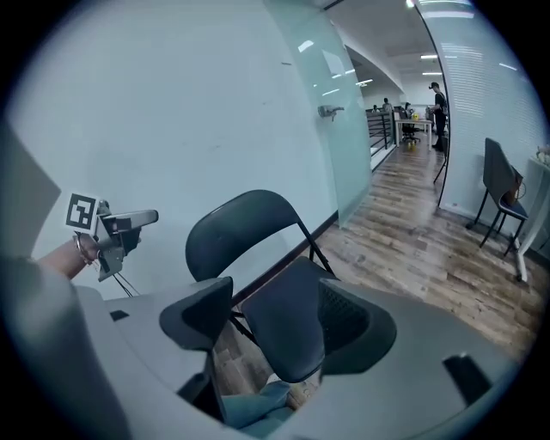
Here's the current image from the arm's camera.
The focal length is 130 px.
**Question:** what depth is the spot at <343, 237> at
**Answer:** The camera is 1130 mm from the spot at <343, 237>.

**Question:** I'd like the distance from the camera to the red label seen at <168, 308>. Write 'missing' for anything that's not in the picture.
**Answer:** missing

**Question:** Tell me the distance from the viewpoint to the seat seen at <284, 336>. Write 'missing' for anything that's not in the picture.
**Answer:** Roughly 367 mm from the viewpoint.

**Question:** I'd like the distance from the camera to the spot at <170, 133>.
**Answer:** I'd say 424 mm.

